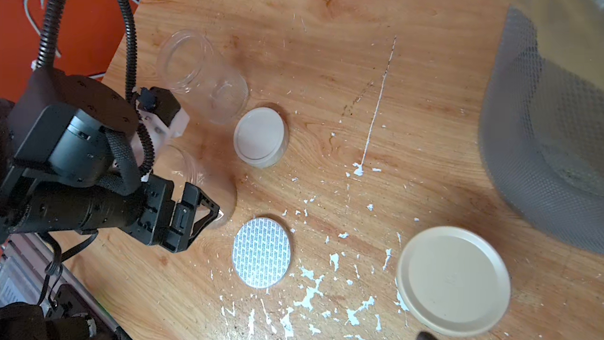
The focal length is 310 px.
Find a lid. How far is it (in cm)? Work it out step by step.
Location: (453, 271)
Endpoints: (417, 317), (490, 245)
Apparent size = sqrt((490 - 417)^2 + (317 - 245)^2) = 103 px
Real size: about 8.1 cm
Distance from the camera = focal length * real size / apparent size = 310 * 8.1 / 103 = 24.4 cm
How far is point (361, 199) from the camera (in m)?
0.382
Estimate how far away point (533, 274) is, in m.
0.299
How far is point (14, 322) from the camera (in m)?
0.417
